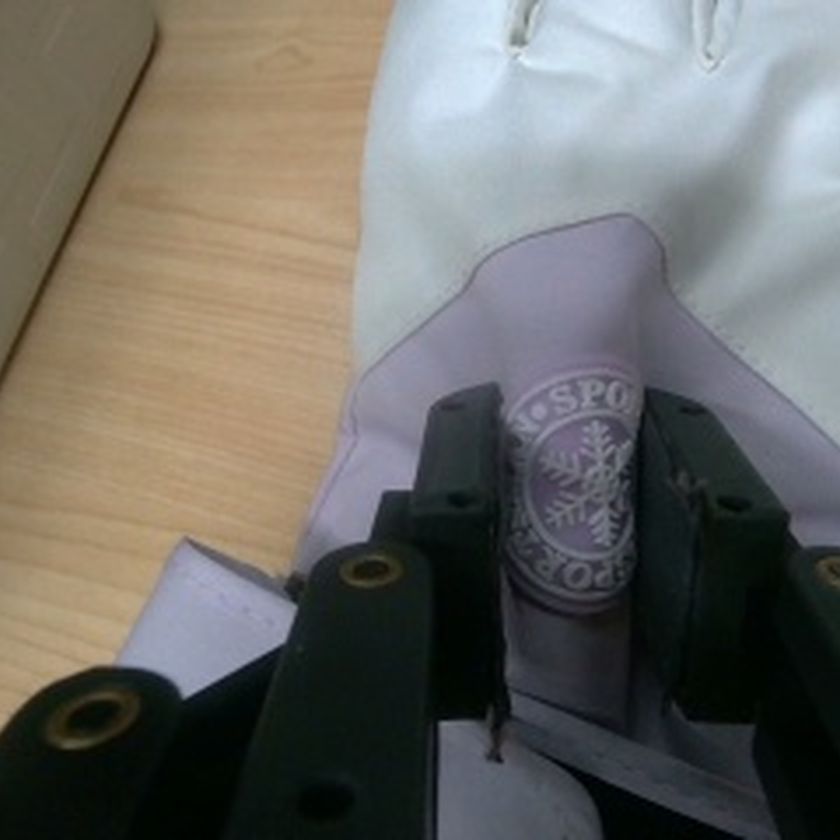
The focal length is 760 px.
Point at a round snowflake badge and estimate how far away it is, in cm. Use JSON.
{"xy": [575, 418], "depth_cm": 9.5}
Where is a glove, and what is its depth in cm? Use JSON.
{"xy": [705, 194], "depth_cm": 12.1}
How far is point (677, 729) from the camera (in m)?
0.09
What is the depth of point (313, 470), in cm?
19.0
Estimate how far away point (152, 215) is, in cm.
23.8
